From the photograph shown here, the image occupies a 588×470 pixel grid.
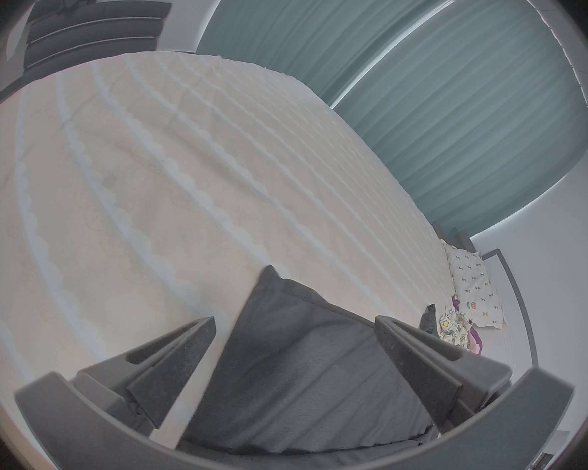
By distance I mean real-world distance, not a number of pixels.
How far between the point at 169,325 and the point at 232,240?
96 mm

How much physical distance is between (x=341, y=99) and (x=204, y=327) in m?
1.54

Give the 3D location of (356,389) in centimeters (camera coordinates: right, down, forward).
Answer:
(7.3, 18.0, 15.4)

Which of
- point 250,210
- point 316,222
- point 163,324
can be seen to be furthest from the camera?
point 316,222

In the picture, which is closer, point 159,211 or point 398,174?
point 159,211

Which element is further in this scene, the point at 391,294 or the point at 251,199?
the point at 391,294

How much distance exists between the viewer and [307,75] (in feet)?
3.44

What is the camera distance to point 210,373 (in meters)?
0.10

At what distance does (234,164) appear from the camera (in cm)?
21.9

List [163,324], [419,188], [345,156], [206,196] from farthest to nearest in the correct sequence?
[419,188] > [345,156] > [206,196] > [163,324]

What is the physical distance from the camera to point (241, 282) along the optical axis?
155mm

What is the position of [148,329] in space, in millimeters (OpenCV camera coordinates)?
(-105, 68, 92)

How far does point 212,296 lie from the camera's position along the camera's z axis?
13.3 cm

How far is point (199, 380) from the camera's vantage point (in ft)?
0.31

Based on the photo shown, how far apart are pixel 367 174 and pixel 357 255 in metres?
0.42

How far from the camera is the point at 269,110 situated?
0.37 meters

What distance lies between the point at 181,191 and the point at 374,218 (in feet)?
1.37

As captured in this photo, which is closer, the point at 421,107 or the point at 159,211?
the point at 159,211

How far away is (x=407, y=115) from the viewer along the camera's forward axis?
984 millimetres

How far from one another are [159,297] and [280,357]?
11.0 centimetres

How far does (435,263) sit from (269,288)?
0.91m

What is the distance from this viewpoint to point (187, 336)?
65 mm

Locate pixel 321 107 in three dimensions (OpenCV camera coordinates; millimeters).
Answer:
(144, -662, 769)
